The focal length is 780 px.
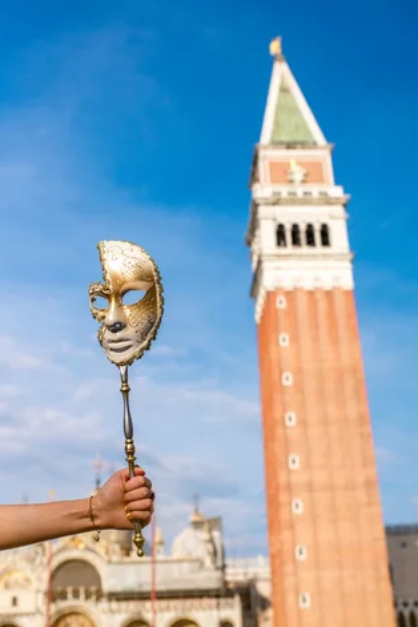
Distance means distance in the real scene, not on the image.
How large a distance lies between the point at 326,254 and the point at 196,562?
904 inches

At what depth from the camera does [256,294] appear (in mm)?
55704

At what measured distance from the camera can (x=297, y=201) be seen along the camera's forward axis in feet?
171

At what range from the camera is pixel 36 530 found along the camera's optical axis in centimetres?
287

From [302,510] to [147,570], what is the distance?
14.2 meters

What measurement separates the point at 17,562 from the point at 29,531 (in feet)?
177

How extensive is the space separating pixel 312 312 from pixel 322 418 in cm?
703

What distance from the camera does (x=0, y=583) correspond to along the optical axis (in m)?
52.1

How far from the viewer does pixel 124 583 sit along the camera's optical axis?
52524 mm

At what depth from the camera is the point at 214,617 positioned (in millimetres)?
49876

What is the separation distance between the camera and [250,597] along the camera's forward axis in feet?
203

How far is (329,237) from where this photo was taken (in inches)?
2034

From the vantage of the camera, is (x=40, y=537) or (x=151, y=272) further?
(x=151, y=272)

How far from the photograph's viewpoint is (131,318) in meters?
3.50

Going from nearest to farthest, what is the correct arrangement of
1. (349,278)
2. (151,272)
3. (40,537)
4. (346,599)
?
1. (40,537)
2. (151,272)
3. (346,599)
4. (349,278)

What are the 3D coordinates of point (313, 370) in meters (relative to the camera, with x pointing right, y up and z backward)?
(6.50, -3.56, -48.34)

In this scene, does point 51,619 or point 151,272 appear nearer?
point 151,272

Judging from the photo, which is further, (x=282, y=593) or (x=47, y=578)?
(x=47, y=578)

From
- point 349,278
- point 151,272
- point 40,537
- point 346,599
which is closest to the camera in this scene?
point 40,537

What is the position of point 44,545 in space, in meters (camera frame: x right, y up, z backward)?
(-12.04, -16.96, -56.52)

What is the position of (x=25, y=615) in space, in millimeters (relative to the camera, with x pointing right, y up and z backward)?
(-11981, -19778, -50382)

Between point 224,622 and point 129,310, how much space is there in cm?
5202

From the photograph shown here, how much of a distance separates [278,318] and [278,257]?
13.8 feet
